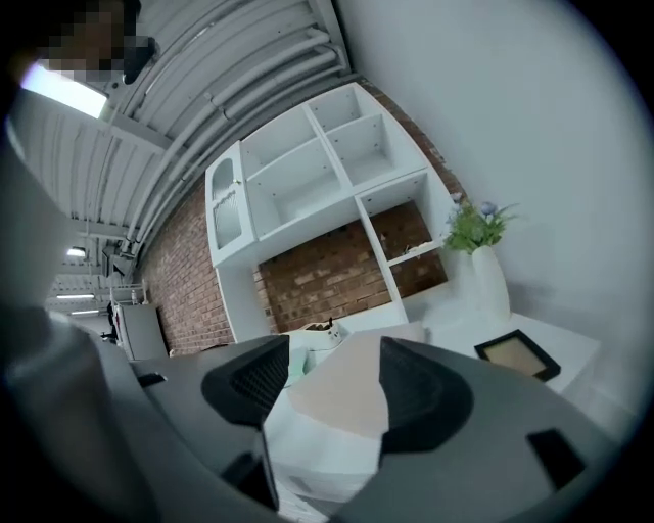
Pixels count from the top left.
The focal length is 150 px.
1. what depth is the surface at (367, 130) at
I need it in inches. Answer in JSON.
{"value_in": 21.5}
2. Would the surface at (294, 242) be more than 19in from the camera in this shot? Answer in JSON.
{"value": true}
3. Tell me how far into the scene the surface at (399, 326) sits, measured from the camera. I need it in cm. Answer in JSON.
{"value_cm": 42.7}
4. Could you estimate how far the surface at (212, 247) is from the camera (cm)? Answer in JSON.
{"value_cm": 63.4}
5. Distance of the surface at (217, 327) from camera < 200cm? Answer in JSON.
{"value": true}
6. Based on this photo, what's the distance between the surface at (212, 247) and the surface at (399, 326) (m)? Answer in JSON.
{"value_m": 0.848}
